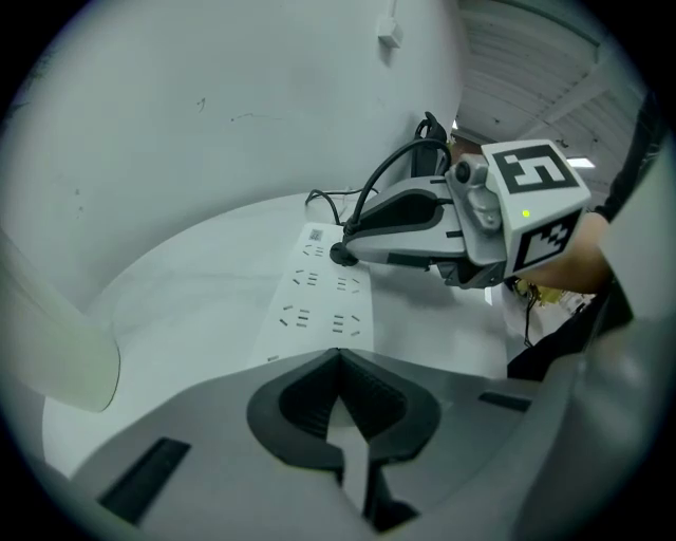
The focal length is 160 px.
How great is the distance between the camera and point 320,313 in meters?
0.131

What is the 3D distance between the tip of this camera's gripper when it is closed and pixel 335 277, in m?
0.070

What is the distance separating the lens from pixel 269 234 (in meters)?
0.249

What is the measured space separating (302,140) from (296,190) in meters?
0.136

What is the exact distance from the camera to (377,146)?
56.7 centimetres

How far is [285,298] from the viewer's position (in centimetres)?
13.6

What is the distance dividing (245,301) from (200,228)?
205 mm

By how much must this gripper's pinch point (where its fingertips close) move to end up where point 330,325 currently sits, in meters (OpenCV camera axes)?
(-0.016, -0.009, 0.015)

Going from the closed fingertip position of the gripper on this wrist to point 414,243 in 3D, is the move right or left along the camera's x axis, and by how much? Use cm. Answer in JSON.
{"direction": "right", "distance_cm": 5.1}

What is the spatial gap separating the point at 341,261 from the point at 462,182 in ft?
0.447

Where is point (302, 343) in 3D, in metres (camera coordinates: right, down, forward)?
(-0.028, 0.056, 0.114)

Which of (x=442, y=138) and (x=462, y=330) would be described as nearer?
(x=462, y=330)

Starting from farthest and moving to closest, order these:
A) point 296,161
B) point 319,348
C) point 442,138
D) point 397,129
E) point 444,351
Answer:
1. point 442,138
2. point 397,129
3. point 296,161
4. point 444,351
5. point 319,348

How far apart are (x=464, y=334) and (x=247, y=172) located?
0.479 metres

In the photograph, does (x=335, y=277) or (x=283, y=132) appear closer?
(x=335, y=277)

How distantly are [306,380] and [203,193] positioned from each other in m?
0.366

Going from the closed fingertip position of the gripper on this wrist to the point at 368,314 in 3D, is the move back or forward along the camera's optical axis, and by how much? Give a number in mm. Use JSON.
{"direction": "forward", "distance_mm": 28}

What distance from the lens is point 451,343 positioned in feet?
0.505

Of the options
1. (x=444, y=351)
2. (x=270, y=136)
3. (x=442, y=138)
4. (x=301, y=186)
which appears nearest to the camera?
(x=444, y=351)

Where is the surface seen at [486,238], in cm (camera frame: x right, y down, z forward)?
(10.5, -2.3, 8.9)

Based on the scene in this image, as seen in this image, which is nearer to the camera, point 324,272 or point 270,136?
point 324,272

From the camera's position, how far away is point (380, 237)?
132mm

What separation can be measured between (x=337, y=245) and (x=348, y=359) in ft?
0.412

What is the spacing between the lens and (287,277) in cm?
15.2

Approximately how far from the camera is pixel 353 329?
0.126m

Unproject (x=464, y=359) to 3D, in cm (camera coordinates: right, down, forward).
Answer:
(14.2, 10.2, 14.0)

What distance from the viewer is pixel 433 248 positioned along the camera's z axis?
4.29 inches
